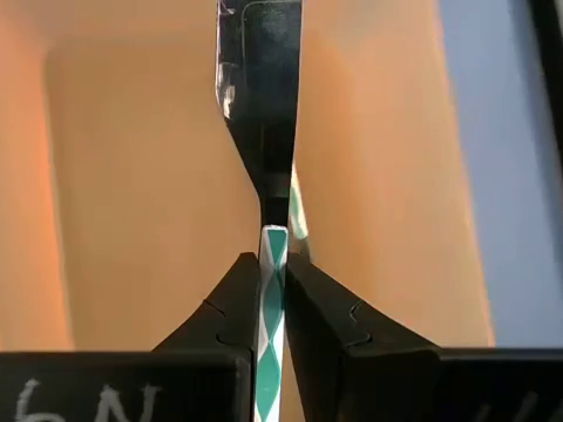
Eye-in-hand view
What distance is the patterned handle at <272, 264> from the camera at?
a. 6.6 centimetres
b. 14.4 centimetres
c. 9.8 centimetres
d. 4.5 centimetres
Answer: c.
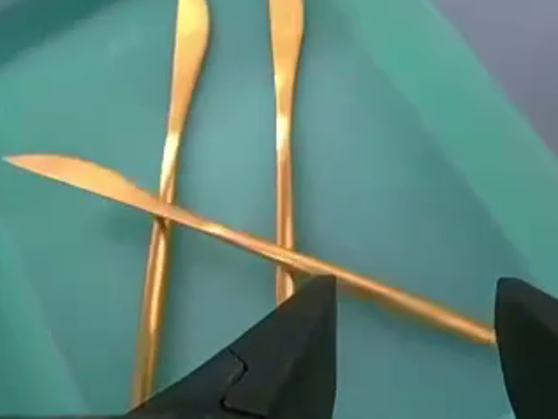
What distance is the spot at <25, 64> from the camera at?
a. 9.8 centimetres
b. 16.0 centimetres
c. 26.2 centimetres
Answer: c.
